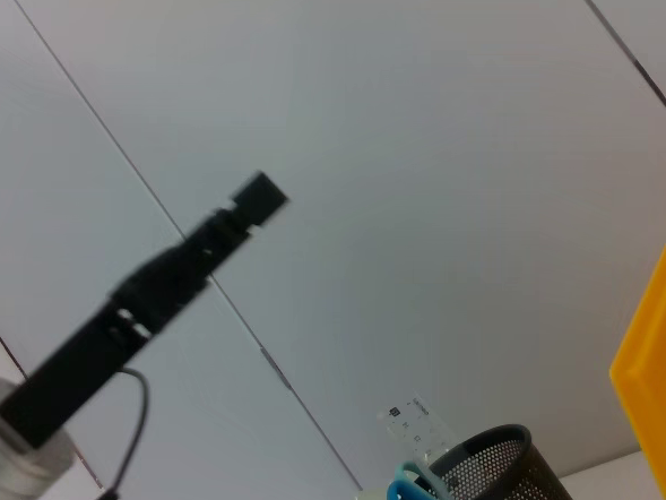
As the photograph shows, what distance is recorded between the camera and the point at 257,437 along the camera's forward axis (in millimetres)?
696

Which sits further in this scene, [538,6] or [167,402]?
[167,402]

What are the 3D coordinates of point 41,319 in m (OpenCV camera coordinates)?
(-0.351, 0.084, 0.829)

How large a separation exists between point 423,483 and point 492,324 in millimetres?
169

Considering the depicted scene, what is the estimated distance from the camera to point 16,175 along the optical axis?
0.752 m

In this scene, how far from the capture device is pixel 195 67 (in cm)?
57.2

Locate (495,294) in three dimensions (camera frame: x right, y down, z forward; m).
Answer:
(0.119, 0.033, 0.503)

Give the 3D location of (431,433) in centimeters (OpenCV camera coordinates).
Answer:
(5.6, 10.4, 38.9)

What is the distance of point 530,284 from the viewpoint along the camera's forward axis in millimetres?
487

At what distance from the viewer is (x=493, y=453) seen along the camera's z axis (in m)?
0.380

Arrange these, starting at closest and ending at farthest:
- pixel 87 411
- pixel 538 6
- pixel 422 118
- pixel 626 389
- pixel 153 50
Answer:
pixel 626 389, pixel 538 6, pixel 422 118, pixel 153 50, pixel 87 411

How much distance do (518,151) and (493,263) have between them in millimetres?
84

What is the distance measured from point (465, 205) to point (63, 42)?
41.2 cm

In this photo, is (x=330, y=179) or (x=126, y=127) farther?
(x=126, y=127)

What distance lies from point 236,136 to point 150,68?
0.339 ft

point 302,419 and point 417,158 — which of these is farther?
point 302,419

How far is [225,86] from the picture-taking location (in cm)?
56.2

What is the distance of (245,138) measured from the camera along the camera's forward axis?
56.9cm

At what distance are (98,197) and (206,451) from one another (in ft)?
0.967

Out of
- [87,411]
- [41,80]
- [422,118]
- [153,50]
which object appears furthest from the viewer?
[87,411]

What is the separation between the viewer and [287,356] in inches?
24.95

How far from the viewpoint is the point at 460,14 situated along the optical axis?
44.6 cm

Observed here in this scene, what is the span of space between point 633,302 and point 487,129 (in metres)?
0.149
